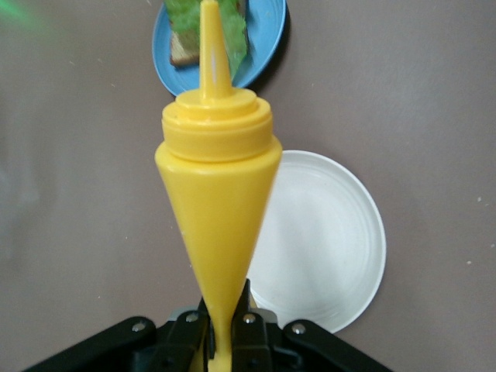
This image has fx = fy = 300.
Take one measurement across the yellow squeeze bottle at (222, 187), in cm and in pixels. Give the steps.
Real size ≈ 3.7 cm
Endpoints: (161, 173), (267, 198)
Size in the image = √((267 - 161)² + (198 - 173)²) = 109 px
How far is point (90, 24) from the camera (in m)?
0.495
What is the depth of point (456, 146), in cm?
27.9
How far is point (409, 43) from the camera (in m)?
0.298
